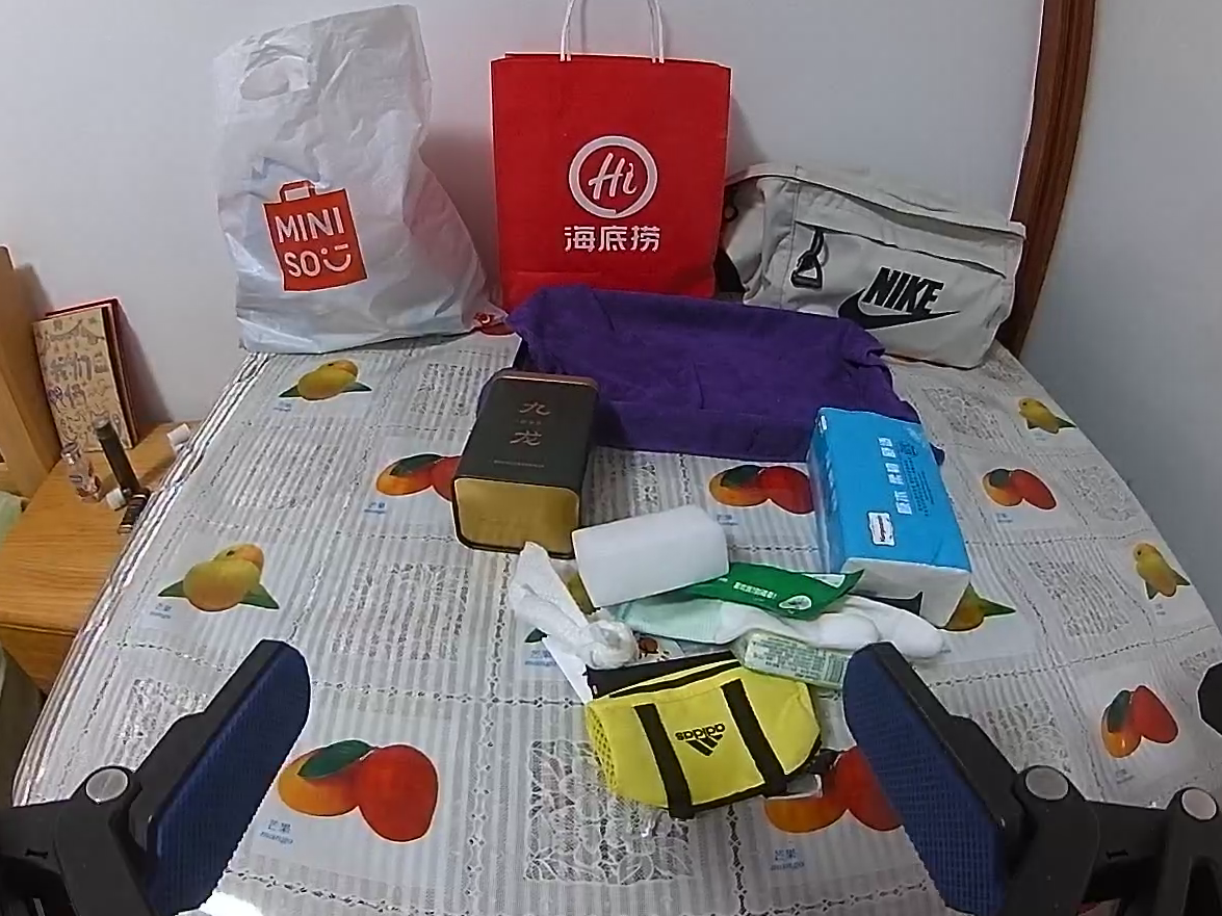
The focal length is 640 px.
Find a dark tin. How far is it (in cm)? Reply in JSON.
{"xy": [527, 461], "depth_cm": 38.7}
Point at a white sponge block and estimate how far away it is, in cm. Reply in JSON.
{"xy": [652, 554], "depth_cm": 35.1}
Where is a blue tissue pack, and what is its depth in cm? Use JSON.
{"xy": [886, 497], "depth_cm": 37.2}
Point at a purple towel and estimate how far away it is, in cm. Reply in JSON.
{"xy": [694, 377], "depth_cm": 56.6}
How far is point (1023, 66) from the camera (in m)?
0.583
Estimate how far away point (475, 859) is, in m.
0.256
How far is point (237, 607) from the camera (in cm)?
36.1
